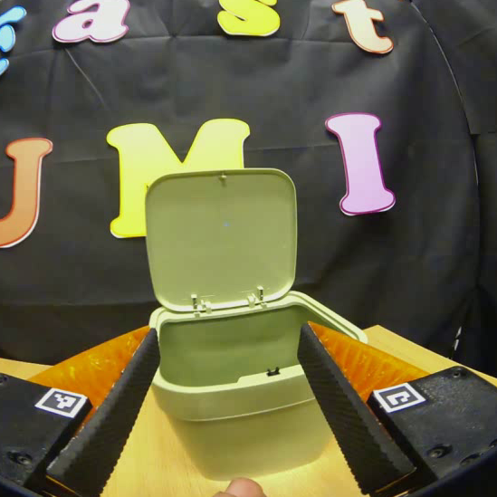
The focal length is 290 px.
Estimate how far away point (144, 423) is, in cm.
33.2
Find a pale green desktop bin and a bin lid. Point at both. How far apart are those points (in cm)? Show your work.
Pale green desktop bin: at (232, 314), depth ~ 32.5 cm
Bin lid: at (220, 212), depth ~ 33.0 cm
Difference across the image ~ 13.9 cm
Depth difference = 33.0 - 32.5 = 0.5 cm
Total distance = sqrt(difference across the image**2 + depth difference**2) = sqrt(13.9**2 + 0.5**2) = 13.9 cm
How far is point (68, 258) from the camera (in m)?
0.543
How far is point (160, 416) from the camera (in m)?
0.355
